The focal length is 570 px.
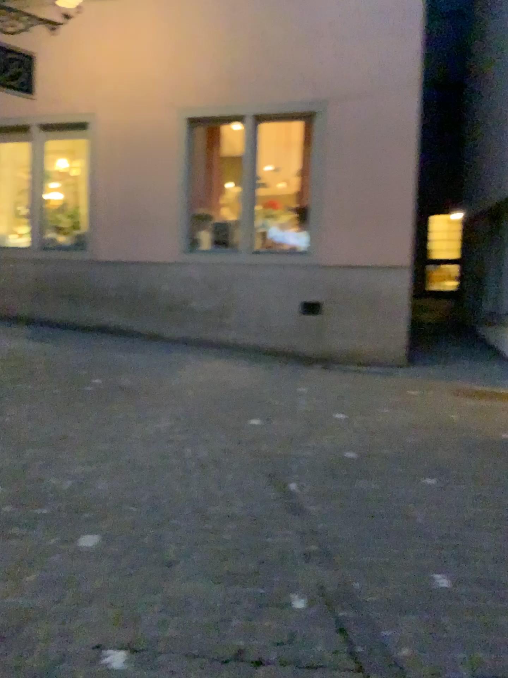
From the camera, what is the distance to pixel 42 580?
2227 millimetres

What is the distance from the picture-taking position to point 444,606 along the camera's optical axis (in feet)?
7.30

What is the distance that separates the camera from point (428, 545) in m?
2.70

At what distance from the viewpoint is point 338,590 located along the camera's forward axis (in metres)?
2.31

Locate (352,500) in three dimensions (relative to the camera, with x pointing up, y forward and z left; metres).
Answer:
(-0.95, 3.18, -0.56)

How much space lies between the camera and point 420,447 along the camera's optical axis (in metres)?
4.11

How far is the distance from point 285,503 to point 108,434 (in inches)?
58.8

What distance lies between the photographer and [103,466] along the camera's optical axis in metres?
3.39

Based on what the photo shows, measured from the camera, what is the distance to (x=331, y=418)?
4766mm

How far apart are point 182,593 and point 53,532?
76 cm

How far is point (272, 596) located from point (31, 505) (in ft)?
4.39

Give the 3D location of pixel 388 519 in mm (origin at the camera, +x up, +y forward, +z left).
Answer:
(-983, 2967, -714)

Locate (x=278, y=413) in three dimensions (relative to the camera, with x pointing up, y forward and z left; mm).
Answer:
(-703, 4879, -215)

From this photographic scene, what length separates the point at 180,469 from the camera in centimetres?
347

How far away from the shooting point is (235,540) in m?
2.66

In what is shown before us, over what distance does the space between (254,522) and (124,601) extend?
0.89 metres
